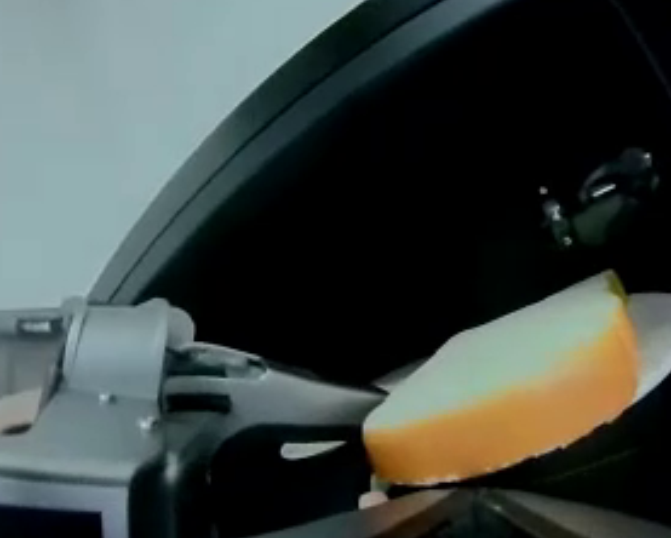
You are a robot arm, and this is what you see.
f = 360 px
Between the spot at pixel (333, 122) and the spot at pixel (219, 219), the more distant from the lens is the spot at pixel (219, 219).
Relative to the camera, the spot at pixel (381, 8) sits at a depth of 5 in.
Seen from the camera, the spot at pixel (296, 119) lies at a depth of 6 in.
